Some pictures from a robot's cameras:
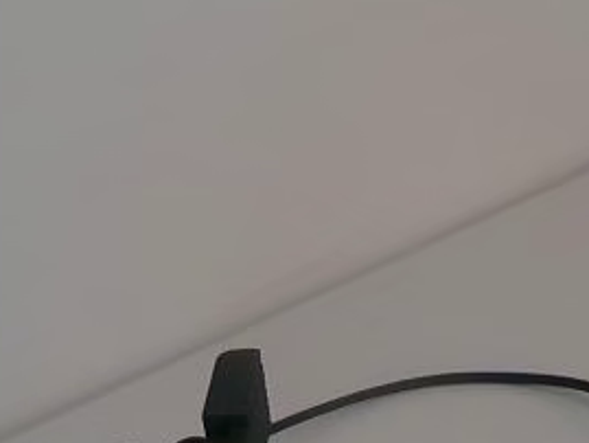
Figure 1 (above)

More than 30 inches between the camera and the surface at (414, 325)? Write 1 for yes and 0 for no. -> 0
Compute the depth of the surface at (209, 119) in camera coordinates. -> 17.9 inches
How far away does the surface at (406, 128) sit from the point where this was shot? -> 19.8 inches
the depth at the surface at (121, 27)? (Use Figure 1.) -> 16.7 inches
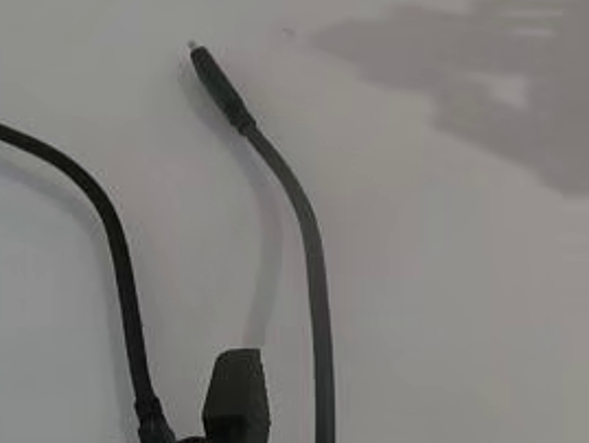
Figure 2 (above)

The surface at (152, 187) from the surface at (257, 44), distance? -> 2.8 inches
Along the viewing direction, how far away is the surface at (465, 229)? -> 10.2 inches
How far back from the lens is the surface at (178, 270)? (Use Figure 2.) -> 10.2 inches
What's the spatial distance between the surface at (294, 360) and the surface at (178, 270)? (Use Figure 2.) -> 1.8 inches
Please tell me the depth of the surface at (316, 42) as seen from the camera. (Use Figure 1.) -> 18.3 inches
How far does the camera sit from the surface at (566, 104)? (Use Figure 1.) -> 21.4 inches
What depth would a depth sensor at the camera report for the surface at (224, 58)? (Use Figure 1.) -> 17.6 inches
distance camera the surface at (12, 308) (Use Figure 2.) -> 10.0 inches
